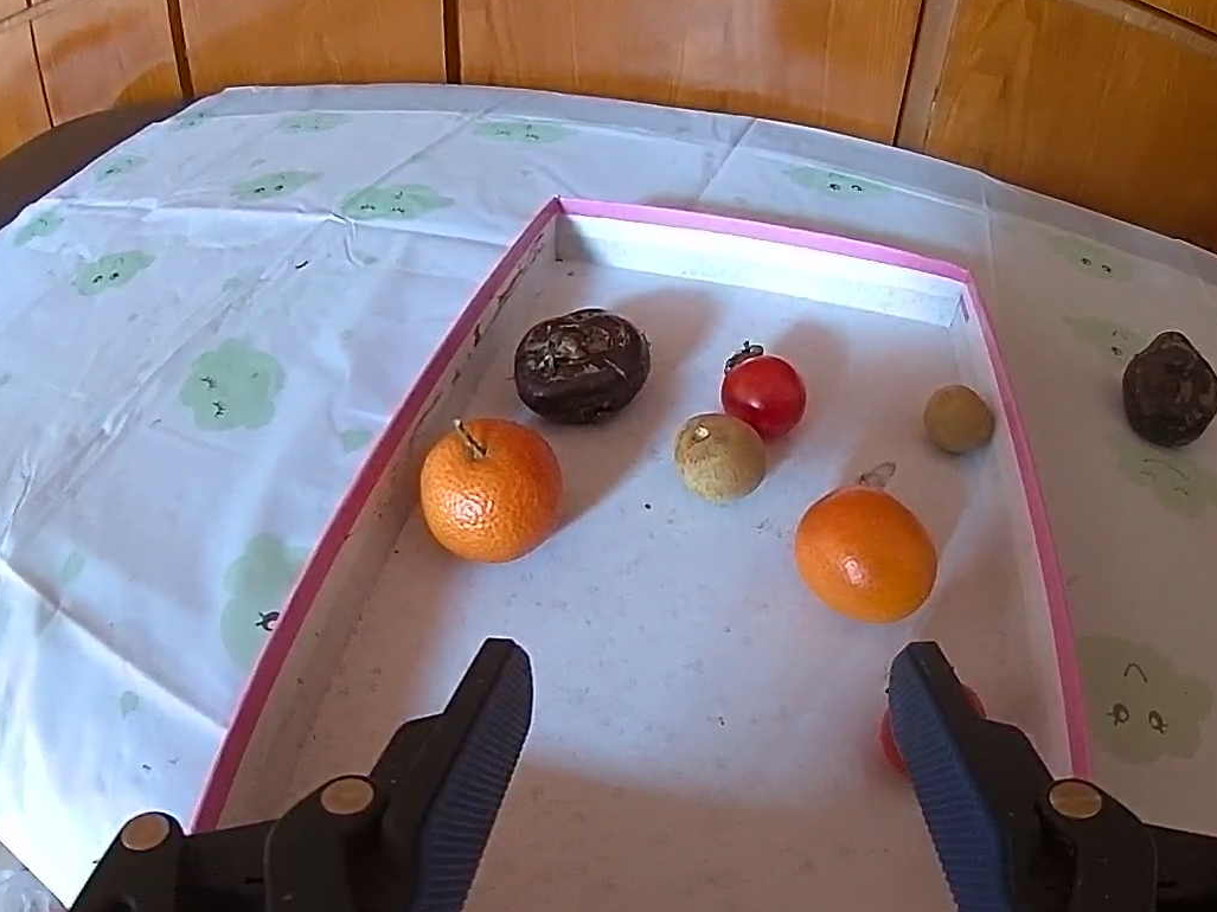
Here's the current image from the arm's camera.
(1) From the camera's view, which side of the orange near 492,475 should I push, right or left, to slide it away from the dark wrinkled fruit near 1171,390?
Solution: Right.
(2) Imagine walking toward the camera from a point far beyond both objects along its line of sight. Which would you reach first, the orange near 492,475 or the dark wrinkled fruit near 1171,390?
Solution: The dark wrinkled fruit.
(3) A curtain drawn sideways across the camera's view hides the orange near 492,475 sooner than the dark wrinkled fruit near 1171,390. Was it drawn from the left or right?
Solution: Left.
